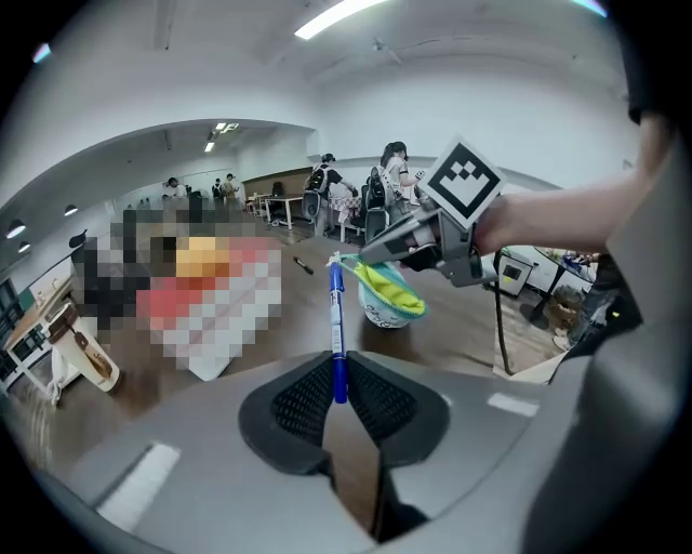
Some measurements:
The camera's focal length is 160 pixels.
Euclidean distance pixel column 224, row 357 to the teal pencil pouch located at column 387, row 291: 12 inches.
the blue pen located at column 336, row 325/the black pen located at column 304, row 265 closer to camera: The blue pen.
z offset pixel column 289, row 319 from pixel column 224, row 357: 4 inches.
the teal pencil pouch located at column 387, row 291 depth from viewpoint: 9 inches.
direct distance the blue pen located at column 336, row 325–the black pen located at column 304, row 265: 17 inches.
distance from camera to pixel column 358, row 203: 107 inches.
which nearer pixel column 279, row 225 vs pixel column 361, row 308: Pixel column 361, row 308.
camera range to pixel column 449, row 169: 5 inches.
